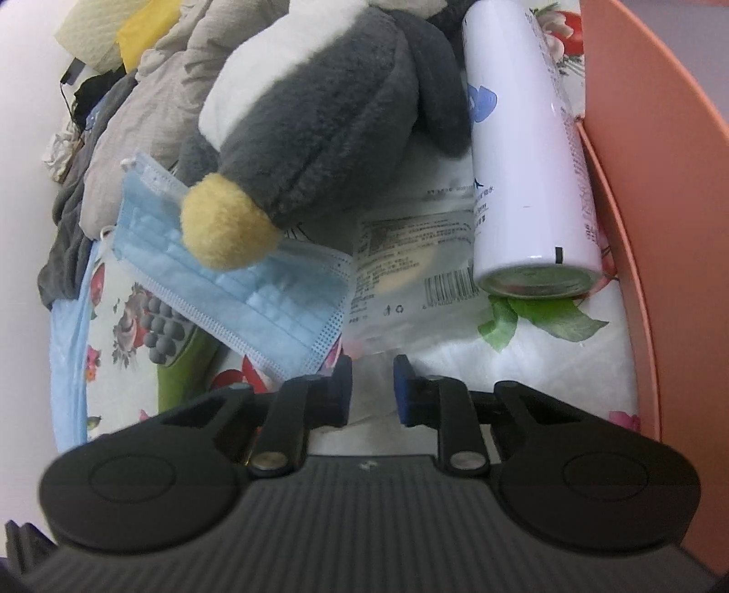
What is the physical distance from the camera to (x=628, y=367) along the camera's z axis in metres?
0.127

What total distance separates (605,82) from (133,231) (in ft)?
0.907

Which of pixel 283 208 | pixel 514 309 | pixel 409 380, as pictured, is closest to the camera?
pixel 409 380

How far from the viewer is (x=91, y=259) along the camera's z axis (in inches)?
18.41

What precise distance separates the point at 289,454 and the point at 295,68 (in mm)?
154

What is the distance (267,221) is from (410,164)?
11.3 cm

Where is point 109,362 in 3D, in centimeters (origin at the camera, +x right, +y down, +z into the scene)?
(-33.8, 10.2, 33.6)

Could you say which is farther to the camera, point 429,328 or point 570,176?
point 429,328

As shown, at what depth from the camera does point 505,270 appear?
0.126 m

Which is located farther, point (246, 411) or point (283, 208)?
point (283, 208)

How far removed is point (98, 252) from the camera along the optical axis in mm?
441

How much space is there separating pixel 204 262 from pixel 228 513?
0.418 ft

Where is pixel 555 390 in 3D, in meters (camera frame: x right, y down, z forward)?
(0.092, 0.052, 0.144)

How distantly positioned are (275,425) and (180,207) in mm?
158

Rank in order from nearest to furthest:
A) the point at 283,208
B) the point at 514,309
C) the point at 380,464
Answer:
the point at 380,464
the point at 283,208
the point at 514,309

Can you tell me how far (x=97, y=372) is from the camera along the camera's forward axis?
1.100 ft

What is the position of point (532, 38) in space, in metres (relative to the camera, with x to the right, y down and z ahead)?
(0.100, -0.151, 0.149)

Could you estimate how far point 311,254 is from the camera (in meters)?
0.207

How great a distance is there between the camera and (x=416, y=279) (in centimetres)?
16.6

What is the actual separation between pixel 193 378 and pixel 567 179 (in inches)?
10.93

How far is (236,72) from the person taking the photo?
0.525 feet

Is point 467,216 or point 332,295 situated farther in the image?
point 332,295

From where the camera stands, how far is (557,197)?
11.9 cm
